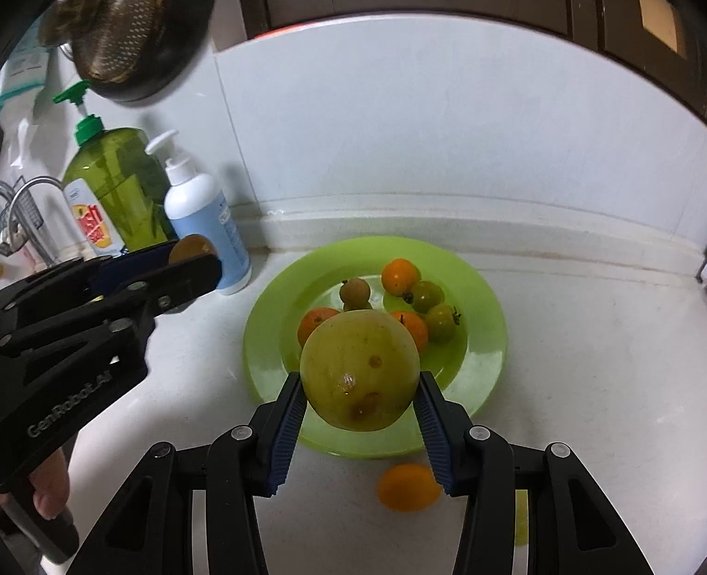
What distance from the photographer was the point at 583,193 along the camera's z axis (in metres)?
0.23

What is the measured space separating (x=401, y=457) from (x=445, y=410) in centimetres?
11.3

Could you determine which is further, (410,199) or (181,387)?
(410,199)

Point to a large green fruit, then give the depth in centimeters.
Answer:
[360, 368], 9.3 centimeters

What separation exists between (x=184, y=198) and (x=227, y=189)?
0.322 ft

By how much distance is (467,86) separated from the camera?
7.58 inches

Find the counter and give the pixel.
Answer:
[611,399]

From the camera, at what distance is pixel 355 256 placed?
0.969 feet

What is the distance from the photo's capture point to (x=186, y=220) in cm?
22.6

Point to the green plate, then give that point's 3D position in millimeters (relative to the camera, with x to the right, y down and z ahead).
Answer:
[491, 317], at (115, 24, 219)

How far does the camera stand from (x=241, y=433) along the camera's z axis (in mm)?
72

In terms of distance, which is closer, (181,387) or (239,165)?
(181,387)

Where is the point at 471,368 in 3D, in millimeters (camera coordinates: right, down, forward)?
(88, 60, 195)

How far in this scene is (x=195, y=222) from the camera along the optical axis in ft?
0.76

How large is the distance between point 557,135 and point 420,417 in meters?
0.28

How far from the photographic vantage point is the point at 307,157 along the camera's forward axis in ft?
0.89

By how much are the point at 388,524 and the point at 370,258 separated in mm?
239

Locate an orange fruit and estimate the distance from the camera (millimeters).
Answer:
[407, 488], 133 millimeters

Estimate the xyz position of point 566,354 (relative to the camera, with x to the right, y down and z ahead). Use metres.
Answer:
(0.191, 0.058, 0.201)

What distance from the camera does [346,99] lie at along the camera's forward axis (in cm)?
22.2

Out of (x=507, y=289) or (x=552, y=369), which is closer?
(x=552, y=369)
